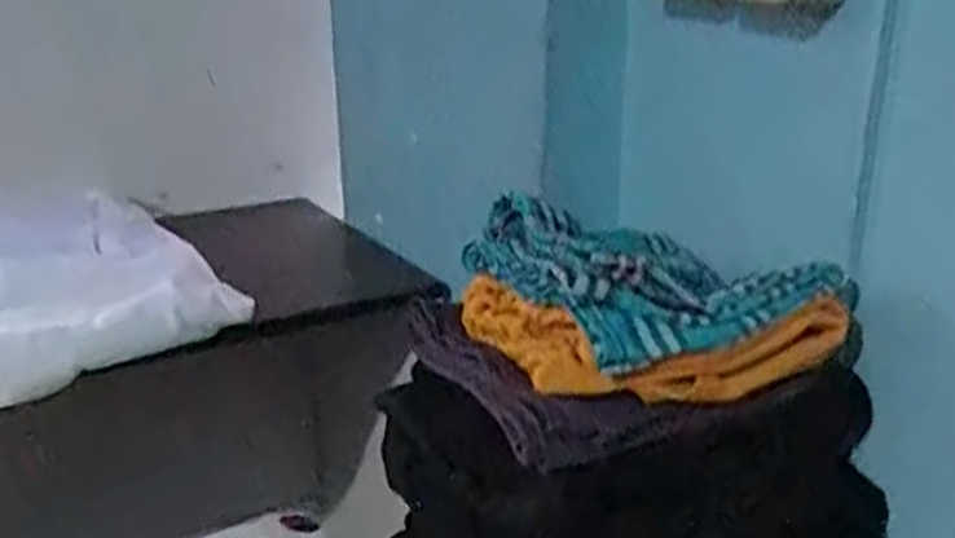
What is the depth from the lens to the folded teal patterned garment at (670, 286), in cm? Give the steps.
Opposite edges: (483, 227), (854, 311)
Physical size across the line of sight ≈ 24.0 cm
Apparent size = √((854 − 483)² + (311 − 227)²) = 380 px
Focal length ≈ 1020 px
Distance = focal length × physical size ÷ apparent size = 1020 × 24.0 ÷ 380 = 64.4 cm
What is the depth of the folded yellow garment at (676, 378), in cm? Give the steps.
Opposite edges: (461, 318), (844, 342)
Physical size across the line of sight ≈ 23.9 cm
Apparent size = √((844 − 461)² + (342 − 318)²) = 384 px
Distance = focal length × physical size ÷ apparent size = 1020 × 23.9 ÷ 384 = 63.5 cm
